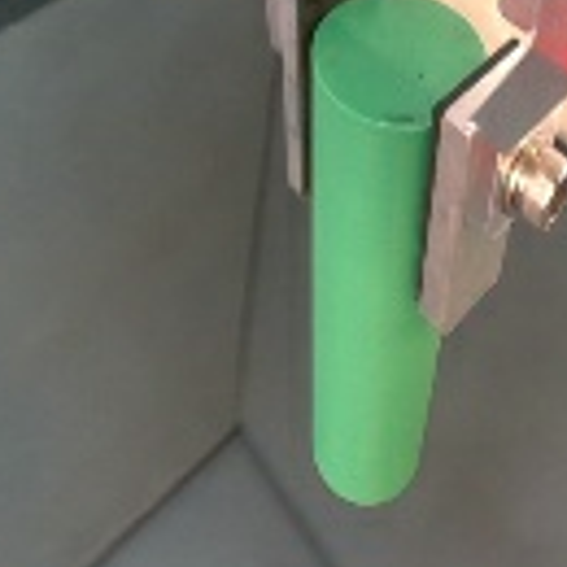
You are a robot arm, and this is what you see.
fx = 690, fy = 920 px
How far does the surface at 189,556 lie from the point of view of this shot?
15.7 in

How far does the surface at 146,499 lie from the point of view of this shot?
16.0 in

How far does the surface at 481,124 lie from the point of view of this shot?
4.4 in

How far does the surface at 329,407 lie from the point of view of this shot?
7.0 in

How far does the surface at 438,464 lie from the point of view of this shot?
13.8 in

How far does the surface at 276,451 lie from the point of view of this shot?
16.2 in

